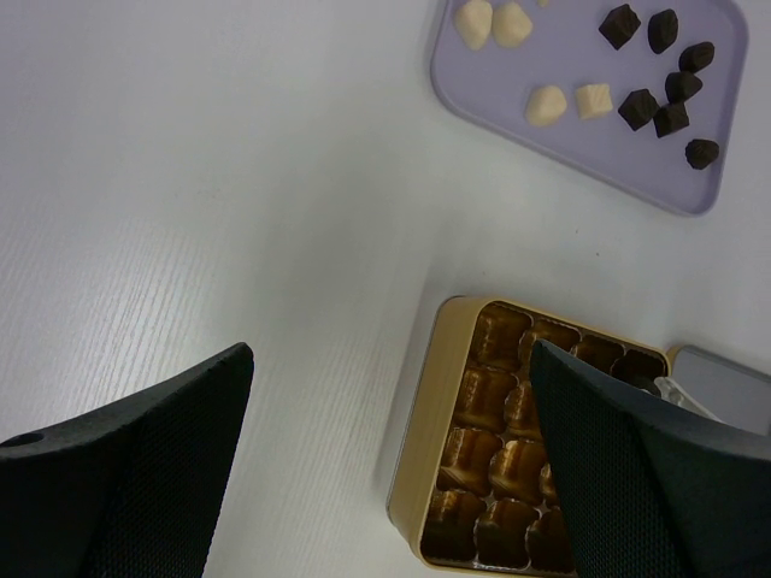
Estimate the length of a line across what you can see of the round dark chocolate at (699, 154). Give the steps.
Physical span ≈ 2.9 cm
Edges: (686, 154), (718, 154)
Apparent span = 718 - 686 = 32 px
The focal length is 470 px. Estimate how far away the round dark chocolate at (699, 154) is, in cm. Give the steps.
Distance = focal length * physical span / apparent span = 470 * 2.9 / 32 = 42.6 cm
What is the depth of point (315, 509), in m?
0.330
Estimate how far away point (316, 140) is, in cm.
32.8
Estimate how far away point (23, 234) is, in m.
0.271
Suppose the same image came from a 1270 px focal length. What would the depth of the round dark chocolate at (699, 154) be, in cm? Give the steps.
Distance = focal length * physical span / apparent span = 1270 * 2.9 / 32 = 115.1 cm
